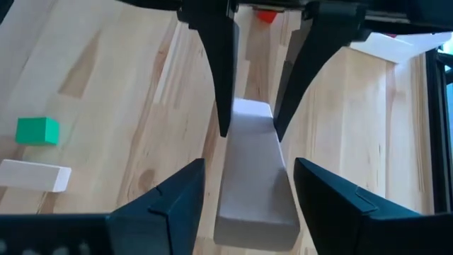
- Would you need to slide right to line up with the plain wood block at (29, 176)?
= No.
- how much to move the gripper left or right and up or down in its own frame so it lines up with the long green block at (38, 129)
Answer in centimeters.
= 24.2 left / 4.2 down
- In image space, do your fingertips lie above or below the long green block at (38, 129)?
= Below.
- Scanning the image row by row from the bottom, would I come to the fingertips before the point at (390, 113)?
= Yes.
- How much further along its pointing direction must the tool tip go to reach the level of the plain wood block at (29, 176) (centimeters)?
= 12.8
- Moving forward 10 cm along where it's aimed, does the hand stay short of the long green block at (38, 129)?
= Yes.
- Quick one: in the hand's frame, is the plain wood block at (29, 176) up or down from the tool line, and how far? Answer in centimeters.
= 8.7 down
